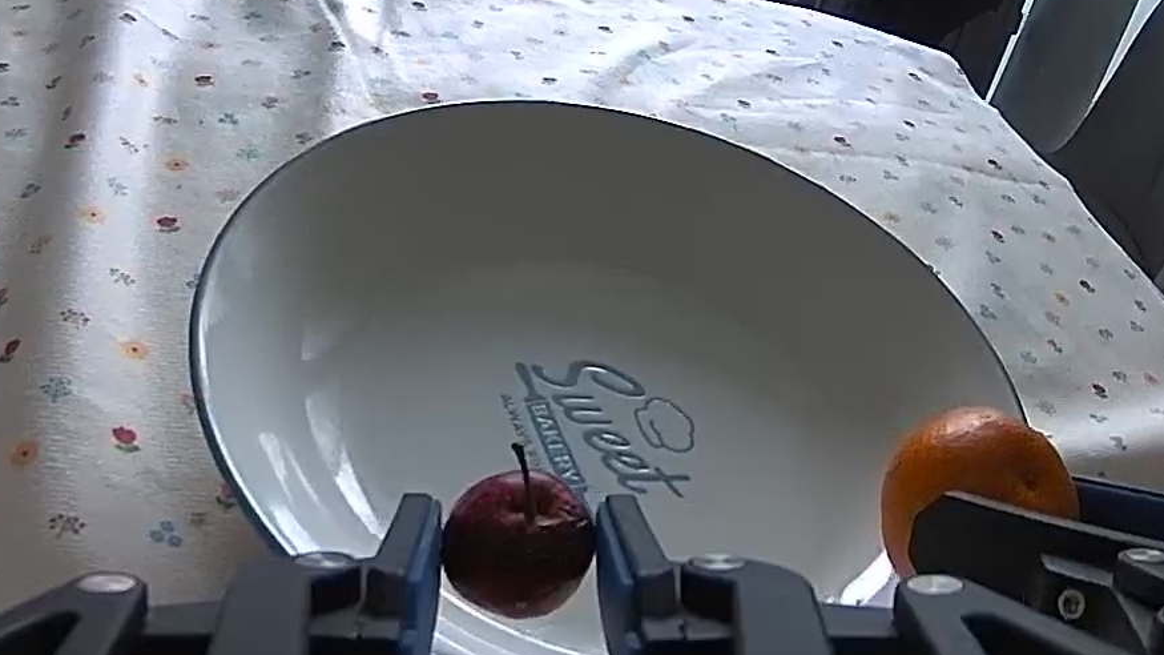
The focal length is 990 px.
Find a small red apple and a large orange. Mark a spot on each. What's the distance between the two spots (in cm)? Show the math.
Small red apple: at (516, 557), depth ≈ 13.5 cm
Large orange: at (989, 454), depth ≈ 17.0 cm
Offset in the image plane ≈ 8.9 cm
Depth offset = 17.0 - 13.5 = 3.5 cm
Straight-line distance = sqrt(offset in the image plane^2 + depth offset^2) = sqrt(8.9^2 + 3.5^2) = 9.6 cm
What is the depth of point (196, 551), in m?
0.20
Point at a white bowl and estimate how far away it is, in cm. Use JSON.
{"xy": [635, 298], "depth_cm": 28.8}
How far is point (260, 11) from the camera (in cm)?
40.7
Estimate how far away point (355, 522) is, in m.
0.20
